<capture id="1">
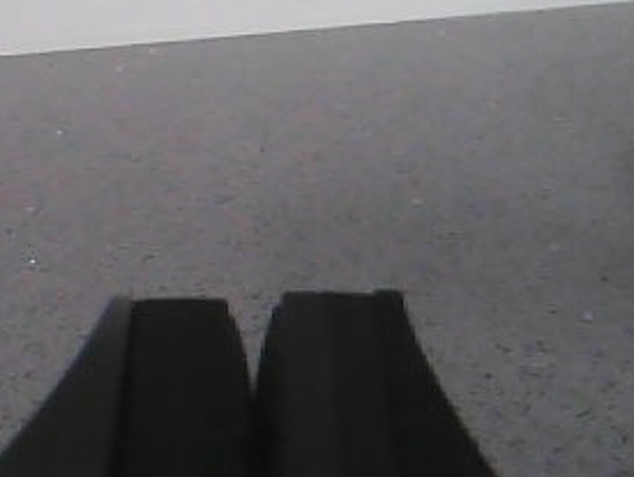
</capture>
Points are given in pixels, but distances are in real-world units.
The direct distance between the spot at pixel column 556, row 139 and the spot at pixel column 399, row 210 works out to 98 mm.
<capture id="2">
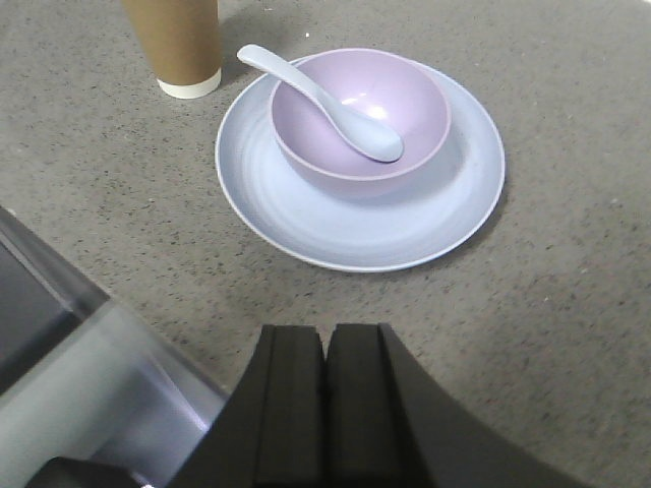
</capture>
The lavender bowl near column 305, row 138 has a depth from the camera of 408 mm.
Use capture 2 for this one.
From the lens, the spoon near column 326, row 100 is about 404 mm away.
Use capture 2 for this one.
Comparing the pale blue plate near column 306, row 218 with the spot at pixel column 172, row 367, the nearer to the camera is the spot at pixel column 172, row 367.
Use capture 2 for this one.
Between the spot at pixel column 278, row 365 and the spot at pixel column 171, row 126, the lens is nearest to the spot at pixel column 278, row 365.
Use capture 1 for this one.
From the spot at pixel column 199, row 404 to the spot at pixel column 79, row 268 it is 342 mm.
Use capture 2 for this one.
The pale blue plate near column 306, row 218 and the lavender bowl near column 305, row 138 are 69 mm apart.
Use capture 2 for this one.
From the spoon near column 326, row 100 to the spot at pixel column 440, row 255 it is 155 mm.
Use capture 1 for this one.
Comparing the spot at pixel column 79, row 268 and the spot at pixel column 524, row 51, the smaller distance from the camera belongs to the spot at pixel column 79, row 268.
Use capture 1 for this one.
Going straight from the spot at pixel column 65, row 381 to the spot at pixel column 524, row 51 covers 557 mm.
